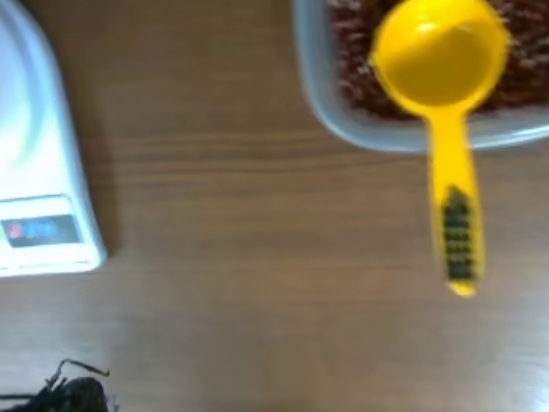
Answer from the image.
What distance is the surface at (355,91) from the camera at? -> 28.1 cm
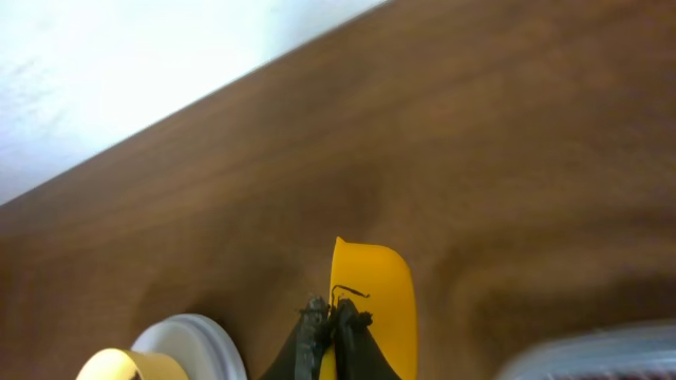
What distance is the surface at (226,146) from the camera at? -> 38.4 cm
